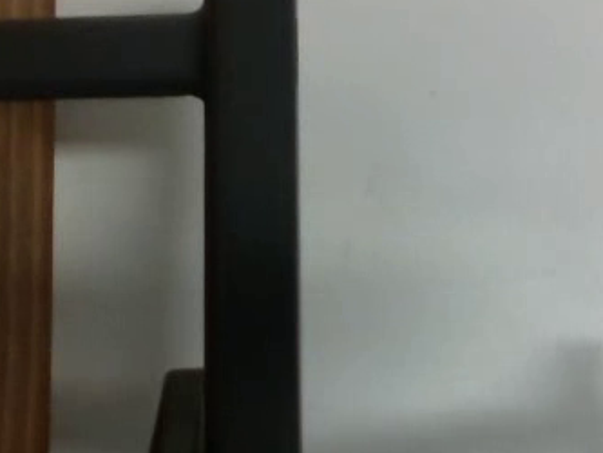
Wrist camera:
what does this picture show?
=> A black bar with a side arm, seen close up against a pale grey surface with a wood-grained strip at the left.
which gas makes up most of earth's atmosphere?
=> nitrogen
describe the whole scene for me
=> A close-up of a thick black bar running top to bottom, with a shorter black bar joining it from the left near the top. Behind it is a plain pale grey surface with soft shadows, and a brown wood-grained strip runs down the left edge. A small dark piece also shows at the bottom, just left of the upright bar.
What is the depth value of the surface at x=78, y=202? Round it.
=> Depth: 23 cm.
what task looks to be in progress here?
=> Not clear from this view, but maybe reaching for the black bar as a handle.
